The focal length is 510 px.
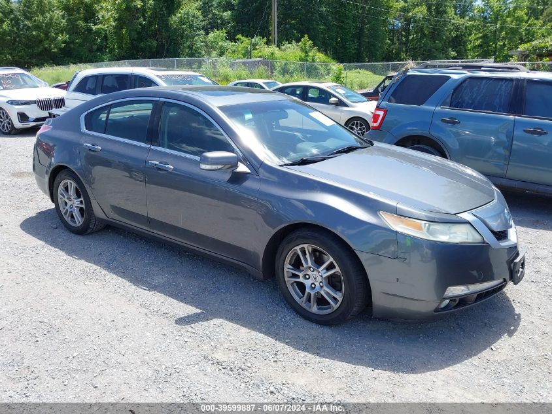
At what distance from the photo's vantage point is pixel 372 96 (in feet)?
57.1

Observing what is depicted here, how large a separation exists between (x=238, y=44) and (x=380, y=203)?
43104 mm

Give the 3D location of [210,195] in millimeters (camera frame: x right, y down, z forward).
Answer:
(-537, -92, 4187)

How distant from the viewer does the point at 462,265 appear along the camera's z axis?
3.38m

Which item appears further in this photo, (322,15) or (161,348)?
(322,15)

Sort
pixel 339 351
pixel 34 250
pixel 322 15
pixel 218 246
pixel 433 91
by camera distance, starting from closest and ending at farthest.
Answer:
1. pixel 339 351
2. pixel 218 246
3. pixel 34 250
4. pixel 433 91
5. pixel 322 15

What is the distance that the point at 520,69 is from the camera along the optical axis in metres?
7.32

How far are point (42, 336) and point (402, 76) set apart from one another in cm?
598

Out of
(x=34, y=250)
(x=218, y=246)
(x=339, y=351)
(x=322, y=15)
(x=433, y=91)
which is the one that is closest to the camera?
(x=339, y=351)

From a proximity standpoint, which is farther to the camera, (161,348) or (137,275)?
(137,275)

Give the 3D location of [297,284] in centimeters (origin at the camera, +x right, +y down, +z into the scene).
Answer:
(17, 60, 392)

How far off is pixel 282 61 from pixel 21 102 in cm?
1941

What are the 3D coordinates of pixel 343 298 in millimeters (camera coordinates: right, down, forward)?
(477, 645, 3578)

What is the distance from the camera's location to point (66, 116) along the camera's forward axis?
18.3 ft

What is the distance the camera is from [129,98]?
5019mm

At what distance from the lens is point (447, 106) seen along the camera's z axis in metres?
6.94

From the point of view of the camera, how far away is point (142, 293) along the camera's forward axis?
14.1 feet

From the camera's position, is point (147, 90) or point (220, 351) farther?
point (147, 90)

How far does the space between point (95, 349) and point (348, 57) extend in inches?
2729

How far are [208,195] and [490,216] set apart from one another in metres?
2.20

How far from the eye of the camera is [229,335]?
3.66 m

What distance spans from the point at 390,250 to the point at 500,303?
4.56 feet

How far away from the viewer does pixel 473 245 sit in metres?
3.42
